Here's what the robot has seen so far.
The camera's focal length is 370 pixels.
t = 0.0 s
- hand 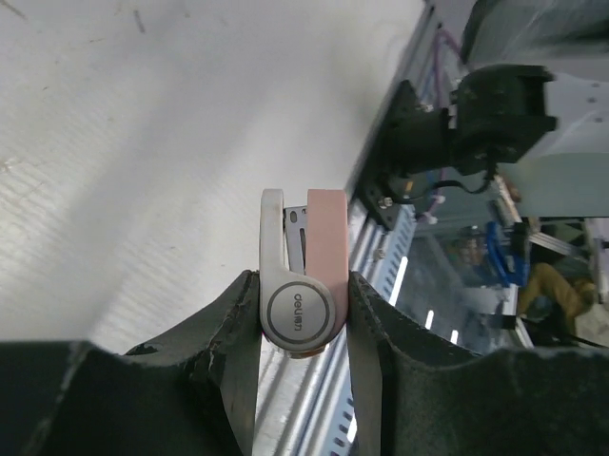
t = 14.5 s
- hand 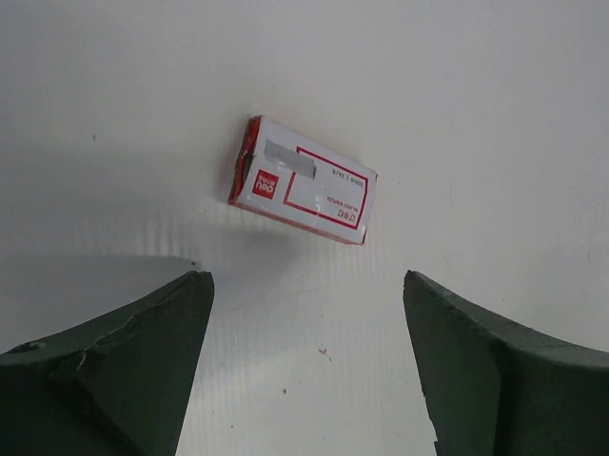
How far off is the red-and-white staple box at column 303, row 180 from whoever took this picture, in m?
0.164 meters
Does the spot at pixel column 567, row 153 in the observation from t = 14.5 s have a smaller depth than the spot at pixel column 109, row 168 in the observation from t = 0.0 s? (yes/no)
no
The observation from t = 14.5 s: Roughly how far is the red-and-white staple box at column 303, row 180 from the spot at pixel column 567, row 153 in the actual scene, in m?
0.275 meters
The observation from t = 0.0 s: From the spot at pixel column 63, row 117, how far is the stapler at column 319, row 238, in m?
0.140 meters
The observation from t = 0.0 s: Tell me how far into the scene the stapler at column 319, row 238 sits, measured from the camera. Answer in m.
0.137 meters
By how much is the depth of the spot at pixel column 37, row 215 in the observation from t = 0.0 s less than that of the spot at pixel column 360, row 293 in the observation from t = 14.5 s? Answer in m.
0.039 meters
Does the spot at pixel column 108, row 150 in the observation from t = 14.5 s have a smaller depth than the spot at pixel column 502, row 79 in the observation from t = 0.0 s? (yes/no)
yes
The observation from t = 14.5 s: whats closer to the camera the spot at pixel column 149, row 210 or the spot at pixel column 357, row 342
the spot at pixel column 149, row 210
